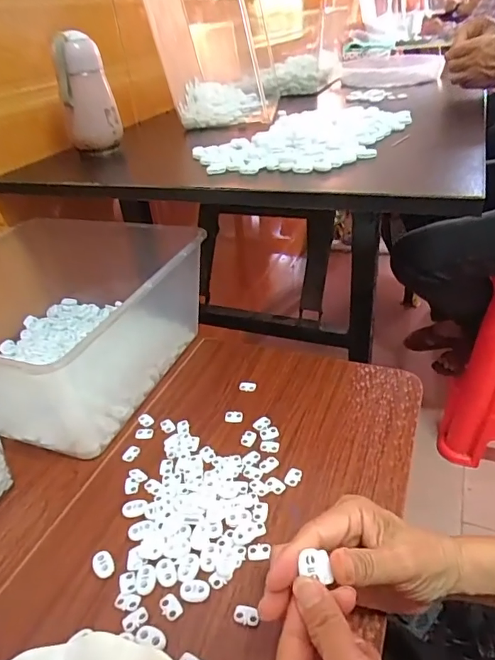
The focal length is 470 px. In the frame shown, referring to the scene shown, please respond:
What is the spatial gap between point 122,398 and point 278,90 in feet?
2.458

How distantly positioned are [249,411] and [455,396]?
2.476 feet

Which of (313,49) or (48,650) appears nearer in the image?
(48,650)

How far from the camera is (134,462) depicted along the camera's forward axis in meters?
0.470

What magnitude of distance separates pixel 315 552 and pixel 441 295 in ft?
2.431

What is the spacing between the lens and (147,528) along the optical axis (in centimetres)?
40.3

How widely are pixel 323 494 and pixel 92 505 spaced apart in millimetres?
213

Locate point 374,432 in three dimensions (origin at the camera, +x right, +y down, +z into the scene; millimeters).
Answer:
(131, 105, 483)

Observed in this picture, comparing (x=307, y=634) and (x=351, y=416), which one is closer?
(x=307, y=634)

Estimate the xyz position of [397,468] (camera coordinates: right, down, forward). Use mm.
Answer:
(141, 130, 439)

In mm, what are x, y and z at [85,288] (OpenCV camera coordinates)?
(-248, -64, 715)

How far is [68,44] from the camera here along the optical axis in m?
0.603

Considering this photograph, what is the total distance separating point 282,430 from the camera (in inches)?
19.32

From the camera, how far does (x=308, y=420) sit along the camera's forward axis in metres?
0.501

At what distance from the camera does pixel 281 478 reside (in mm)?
440

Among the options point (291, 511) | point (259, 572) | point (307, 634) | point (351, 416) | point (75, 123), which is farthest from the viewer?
point (75, 123)

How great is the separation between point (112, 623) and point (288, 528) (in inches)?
5.99

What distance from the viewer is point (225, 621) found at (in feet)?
1.123

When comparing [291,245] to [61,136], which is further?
[291,245]

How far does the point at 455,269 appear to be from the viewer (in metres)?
0.836

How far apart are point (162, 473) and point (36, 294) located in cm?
38.3

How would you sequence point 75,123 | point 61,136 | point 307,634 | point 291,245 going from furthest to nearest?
1. point 291,245
2. point 61,136
3. point 75,123
4. point 307,634

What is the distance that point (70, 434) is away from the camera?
1.569 ft
